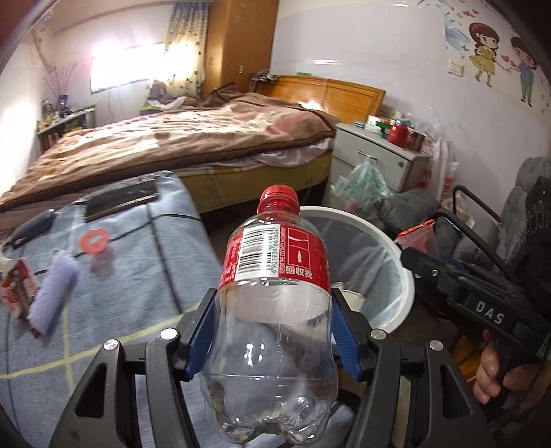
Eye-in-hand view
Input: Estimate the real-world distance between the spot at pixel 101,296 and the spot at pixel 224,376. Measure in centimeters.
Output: 21.2 cm
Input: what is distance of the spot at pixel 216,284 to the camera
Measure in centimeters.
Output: 21.8 cm
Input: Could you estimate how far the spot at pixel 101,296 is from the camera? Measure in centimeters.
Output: 18.0 cm
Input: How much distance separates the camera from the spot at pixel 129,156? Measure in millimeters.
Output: 652 mm
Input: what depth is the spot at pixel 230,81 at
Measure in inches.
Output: 66.2 in
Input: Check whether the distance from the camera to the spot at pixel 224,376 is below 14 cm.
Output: yes
